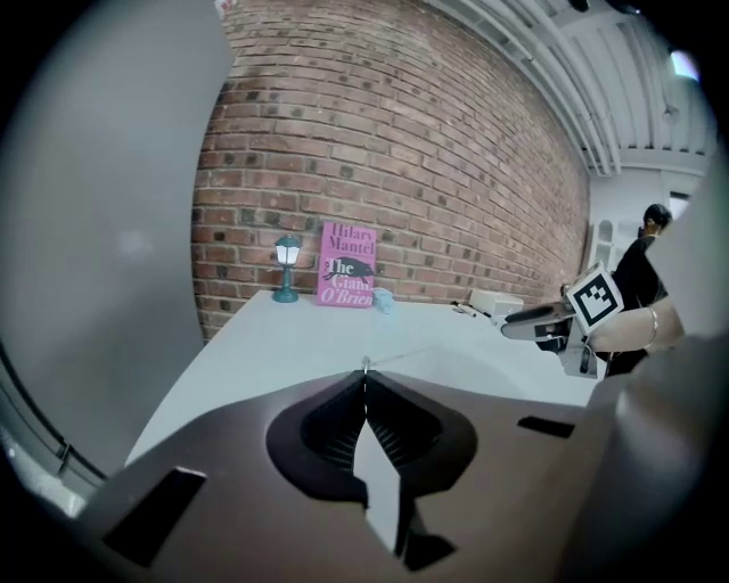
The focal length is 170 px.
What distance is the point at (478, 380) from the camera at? 25.8 cm
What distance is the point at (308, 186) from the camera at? 45.0 cm
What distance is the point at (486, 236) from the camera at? 66.6 cm
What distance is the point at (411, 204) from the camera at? 54.2 cm
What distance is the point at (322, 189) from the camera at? 46.3 cm
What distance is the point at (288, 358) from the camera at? 25.7 cm
